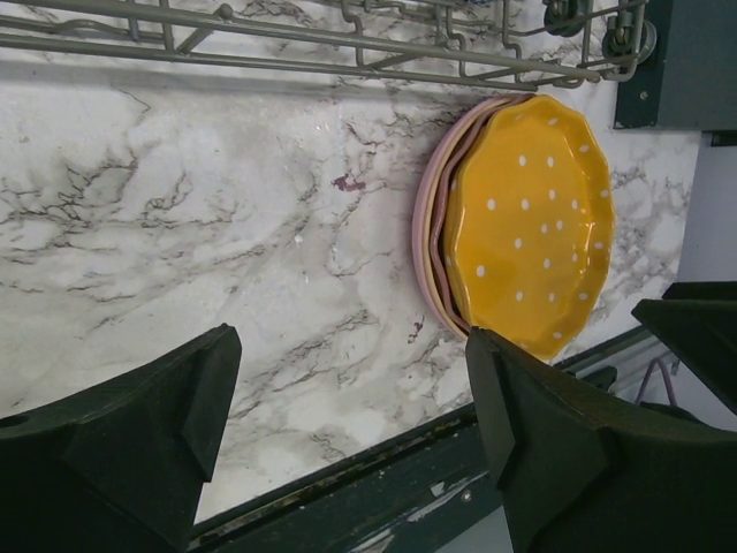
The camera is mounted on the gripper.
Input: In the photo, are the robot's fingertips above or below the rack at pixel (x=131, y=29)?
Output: Below
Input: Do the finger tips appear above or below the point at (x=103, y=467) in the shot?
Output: Above
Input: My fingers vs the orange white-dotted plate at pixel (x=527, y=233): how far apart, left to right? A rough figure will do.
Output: Right: 5 in
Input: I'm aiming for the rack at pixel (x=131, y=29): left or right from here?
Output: Left
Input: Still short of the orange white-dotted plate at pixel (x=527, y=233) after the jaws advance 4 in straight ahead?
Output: Yes
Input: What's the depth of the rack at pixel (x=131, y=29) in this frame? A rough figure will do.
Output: 8 in
